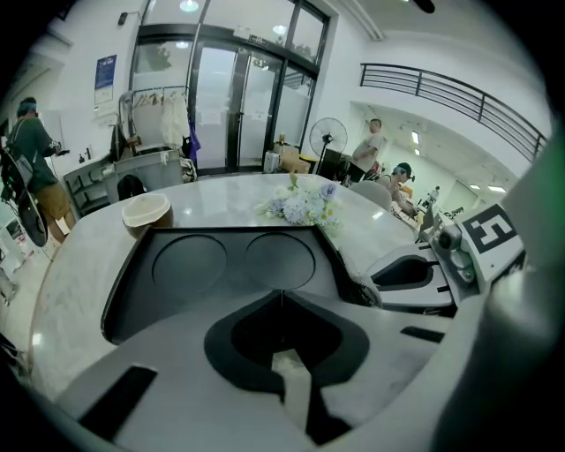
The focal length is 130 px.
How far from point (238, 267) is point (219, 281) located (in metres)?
0.03

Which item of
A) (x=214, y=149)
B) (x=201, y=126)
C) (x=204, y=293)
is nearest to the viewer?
(x=204, y=293)

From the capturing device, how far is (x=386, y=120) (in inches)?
125.79

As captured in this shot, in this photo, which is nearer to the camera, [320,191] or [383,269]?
[383,269]

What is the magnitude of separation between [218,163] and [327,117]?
2693 mm

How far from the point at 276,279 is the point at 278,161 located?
2508 mm

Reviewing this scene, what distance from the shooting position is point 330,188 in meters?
0.27

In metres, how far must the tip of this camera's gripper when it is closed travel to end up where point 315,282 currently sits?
0.04

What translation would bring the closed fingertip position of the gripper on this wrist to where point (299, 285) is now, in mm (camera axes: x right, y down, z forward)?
(12, 9, 21)

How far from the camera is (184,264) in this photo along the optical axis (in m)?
0.12

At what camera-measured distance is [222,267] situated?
129 millimetres

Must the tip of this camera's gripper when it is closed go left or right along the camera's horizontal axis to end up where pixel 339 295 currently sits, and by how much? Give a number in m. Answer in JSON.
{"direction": "right", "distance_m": 0.056}

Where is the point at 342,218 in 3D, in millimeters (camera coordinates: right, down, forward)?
(202, -23, 406)

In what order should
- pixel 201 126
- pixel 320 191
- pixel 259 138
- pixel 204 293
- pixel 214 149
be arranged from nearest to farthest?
1. pixel 204 293
2. pixel 320 191
3. pixel 201 126
4. pixel 214 149
5. pixel 259 138

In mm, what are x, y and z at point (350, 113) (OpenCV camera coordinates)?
(1992, -3168, 2843)

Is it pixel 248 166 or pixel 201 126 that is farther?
pixel 248 166

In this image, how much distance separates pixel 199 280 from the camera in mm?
112

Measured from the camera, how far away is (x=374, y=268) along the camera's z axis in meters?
0.14

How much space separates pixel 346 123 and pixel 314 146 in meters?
1.49

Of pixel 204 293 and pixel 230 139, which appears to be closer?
pixel 204 293

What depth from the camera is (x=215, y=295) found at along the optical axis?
116 millimetres

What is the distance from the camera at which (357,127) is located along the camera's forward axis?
330.9 cm

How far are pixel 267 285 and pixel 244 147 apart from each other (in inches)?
114.97

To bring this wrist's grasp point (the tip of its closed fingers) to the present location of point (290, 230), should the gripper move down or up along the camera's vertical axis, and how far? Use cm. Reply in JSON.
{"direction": "up", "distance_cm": 4.6}

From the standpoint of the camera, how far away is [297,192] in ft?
1.05

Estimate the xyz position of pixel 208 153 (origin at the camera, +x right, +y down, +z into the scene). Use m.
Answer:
(-1.325, -1.348, 2.134)

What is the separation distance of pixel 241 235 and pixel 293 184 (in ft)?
0.75
